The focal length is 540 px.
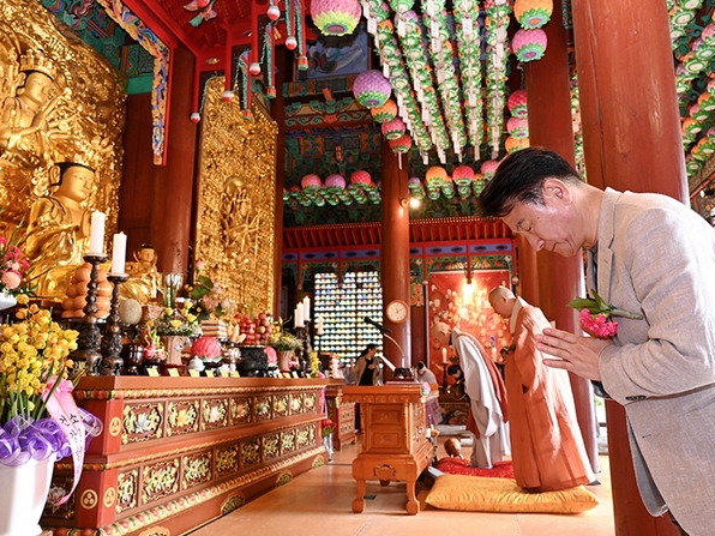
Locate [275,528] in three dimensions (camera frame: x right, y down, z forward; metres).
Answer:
(-0.43, 1.35, 2.84)

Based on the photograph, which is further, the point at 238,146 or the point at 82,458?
the point at 238,146

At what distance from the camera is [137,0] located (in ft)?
17.7

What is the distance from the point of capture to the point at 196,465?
2.96 m

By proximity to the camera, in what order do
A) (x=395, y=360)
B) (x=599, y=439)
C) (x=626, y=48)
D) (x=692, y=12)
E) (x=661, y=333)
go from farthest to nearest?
1. (x=395, y=360)
2. (x=599, y=439)
3. (x=692, y=12)
4. (x=626, y=48)
5. (x=661, y=333)

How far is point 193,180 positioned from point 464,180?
17.1 feet

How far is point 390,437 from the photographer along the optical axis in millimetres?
3348

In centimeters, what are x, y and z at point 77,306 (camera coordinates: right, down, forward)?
(-163, 22, 322)

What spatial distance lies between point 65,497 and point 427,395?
2.79m

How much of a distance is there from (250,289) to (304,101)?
13.2ft

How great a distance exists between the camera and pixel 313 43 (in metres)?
9.12

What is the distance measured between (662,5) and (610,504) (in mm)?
2900

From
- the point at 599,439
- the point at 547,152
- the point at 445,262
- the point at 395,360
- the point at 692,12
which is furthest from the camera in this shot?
the point at 445,262

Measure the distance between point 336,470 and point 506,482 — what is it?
5.19 ft

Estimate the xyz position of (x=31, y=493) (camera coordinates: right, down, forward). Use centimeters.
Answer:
(-103, 72, 176)

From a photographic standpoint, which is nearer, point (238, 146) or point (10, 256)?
point (10, 256)

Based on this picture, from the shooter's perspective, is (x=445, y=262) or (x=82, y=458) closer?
(x=82, y=458)

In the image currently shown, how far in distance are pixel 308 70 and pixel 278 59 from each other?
512 millimetres

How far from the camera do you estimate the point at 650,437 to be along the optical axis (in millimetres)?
932

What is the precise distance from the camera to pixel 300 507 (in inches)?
129

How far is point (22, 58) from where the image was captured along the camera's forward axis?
5.07 metres

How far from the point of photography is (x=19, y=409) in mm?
1821

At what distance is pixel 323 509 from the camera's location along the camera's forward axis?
3.26 m
